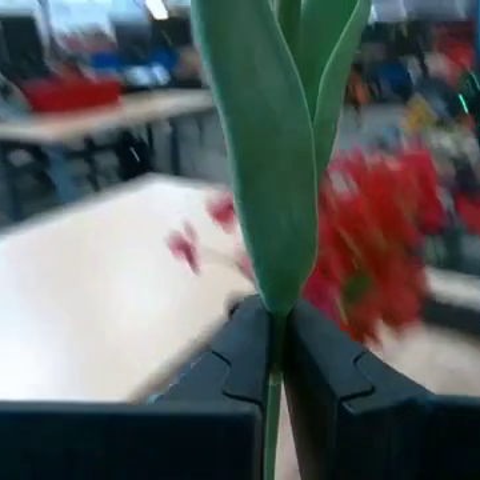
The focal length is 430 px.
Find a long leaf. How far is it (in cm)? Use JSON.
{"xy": [250, 66], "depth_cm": 8.7}
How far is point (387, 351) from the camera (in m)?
0.646
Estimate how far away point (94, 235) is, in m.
1.113
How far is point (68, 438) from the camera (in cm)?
3.4
